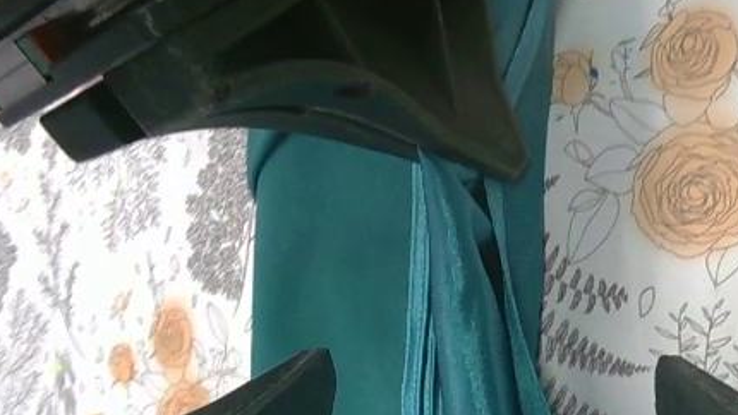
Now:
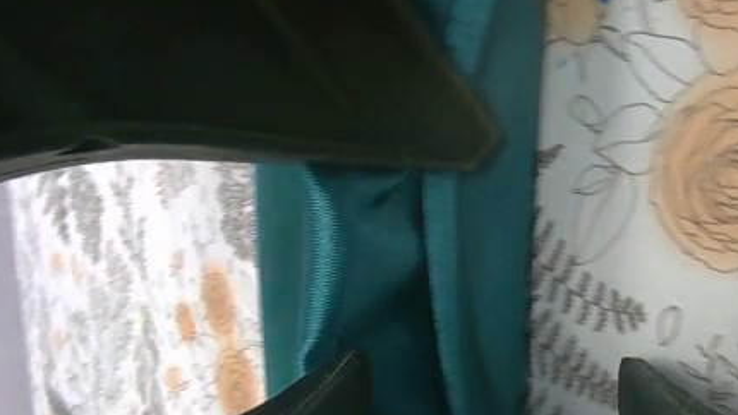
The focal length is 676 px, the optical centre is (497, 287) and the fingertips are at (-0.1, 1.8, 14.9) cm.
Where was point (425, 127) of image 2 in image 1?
[496, 139]
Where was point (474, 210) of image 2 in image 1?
[512, 214]
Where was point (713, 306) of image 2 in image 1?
[680, 283]
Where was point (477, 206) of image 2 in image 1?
[514, 212]
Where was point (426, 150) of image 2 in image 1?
[496, 154]
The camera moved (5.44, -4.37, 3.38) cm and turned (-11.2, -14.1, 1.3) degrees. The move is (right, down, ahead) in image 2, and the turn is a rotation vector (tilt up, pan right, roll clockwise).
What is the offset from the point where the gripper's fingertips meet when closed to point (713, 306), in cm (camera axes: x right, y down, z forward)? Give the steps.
Match in image 1: (680, 283)
Lens distortion: small
Corrected for the turn = (680, 283) rotated by (11.2, 14.1, -1.3) degrees = (881, 134)
Parallax in y = 134 - 306 = -172 px
Pixels from centre = 134 - 287 = -153 px
Depth = (focal length * move down - pixels from centre * move ahead) / parallax = (676 * (-4.37) - (-153) * 3.38) / (-172) = (-2954.12 - (-517.14)) / (-172) = -2436.98 / (-172) = 14.2 cm
Right of the camera = (x - centre x) * depth / focal length = (713 - 497) * 14.2 / 676 = 4.5 cm
Down from the camera = (y - centre y) * depth / focal length = (306 - 287) * 14.2 / 676 = 0.4 cm
From the fingertips = (right, down, depth) - fingertips = (4.5, 0.4, 14.2) - (-0.1, 1.8, 14.9) = (4.6, -1.4, -0.7) cm
Between the fingers? maybe
